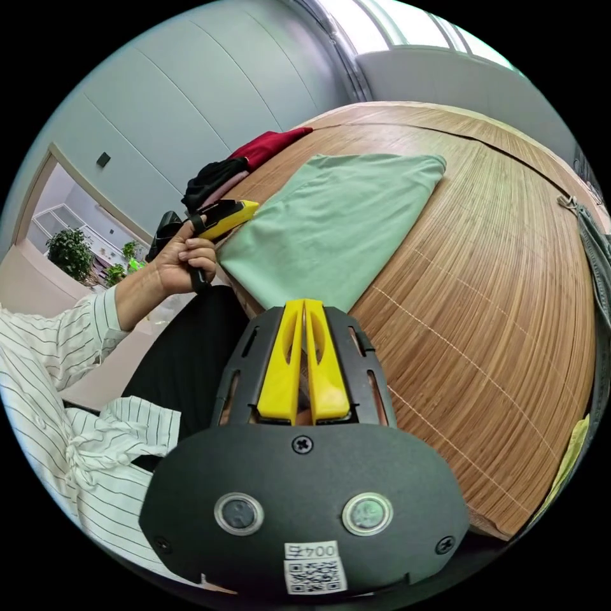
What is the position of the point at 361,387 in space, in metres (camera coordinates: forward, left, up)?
(0.067, -0.022, -0.031)

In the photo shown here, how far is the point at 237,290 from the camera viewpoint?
1.061 ft

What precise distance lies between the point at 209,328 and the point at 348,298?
25.7 centimetres

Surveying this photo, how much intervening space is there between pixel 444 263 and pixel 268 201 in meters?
0.371

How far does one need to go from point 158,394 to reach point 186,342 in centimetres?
11.2

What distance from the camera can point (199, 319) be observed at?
314 millimetres

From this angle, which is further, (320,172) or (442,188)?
(320,172)

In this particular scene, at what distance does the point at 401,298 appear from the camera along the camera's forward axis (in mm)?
189

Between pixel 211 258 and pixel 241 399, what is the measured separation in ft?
0.950

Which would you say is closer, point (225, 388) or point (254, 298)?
point (225, 388)

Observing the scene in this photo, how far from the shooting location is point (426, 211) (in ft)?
0.727

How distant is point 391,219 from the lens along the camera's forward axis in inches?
8.92

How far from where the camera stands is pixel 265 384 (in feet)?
0.226

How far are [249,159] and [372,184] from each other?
72.0 cm

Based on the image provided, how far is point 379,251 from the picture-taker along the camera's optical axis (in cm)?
21.7

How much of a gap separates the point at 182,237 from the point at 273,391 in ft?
1.057

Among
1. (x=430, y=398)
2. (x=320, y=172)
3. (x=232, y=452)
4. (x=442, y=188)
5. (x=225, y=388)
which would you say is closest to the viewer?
(x=232, y=452)

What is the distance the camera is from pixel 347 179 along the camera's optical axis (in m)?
0.299

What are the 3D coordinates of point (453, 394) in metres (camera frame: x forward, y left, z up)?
(0.129, -0.142, -0.081)

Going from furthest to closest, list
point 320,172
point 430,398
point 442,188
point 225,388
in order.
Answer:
point 320,172
point 442,188
point 430,398
point 225,388

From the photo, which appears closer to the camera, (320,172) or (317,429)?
(317,429)

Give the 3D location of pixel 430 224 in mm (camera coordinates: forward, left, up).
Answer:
(211, -182, 131)

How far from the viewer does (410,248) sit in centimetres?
20.9
